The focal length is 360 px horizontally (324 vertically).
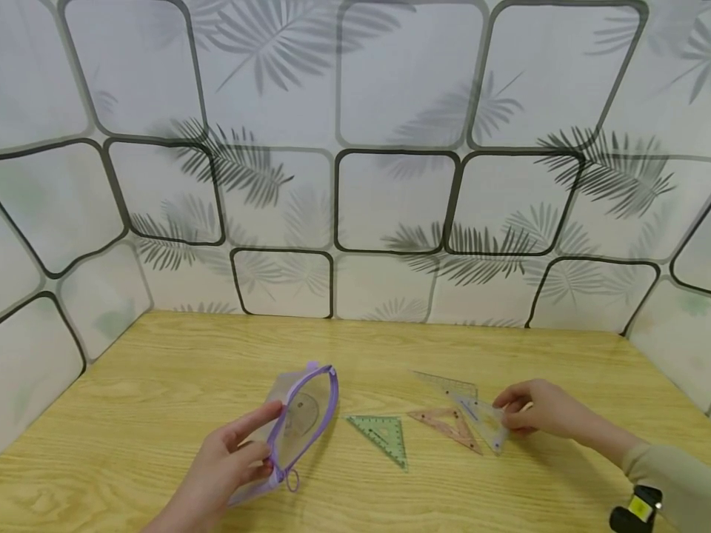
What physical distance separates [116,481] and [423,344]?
0.515 m

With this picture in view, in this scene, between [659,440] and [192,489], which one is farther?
[659,440]

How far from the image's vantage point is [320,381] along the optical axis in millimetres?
564

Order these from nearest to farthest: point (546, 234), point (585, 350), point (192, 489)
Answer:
1. point (192, 489)
2. point (546, 234)
3. point (585, 350)

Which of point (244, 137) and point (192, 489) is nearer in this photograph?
point (192, 489)

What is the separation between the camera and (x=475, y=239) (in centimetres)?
63.5

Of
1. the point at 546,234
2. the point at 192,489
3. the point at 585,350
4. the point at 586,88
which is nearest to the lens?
the point at 192,489

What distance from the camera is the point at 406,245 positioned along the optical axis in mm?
634

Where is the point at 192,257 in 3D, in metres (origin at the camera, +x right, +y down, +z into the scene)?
(-0.308, -0.018, 0.653)

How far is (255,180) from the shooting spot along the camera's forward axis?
56.6 centimetres

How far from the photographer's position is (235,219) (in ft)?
1.976

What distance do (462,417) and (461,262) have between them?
0.941ft

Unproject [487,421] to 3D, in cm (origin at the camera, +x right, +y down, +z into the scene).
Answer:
(19.2, 25.1, 52.8)

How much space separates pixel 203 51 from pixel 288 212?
0.271 meters

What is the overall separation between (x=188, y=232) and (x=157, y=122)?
0.199 m

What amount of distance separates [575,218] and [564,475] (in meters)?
0.426

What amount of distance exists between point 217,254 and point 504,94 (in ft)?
1.770

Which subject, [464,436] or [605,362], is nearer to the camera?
[464,436]

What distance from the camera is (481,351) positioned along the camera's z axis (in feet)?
2.228

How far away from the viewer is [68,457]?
44.6 centimetres

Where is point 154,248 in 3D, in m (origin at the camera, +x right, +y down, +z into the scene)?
(-0.382, -0.039, 0.655)

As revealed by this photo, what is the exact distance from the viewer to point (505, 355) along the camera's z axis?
671 mm

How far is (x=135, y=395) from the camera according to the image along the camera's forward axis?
53.9 cm
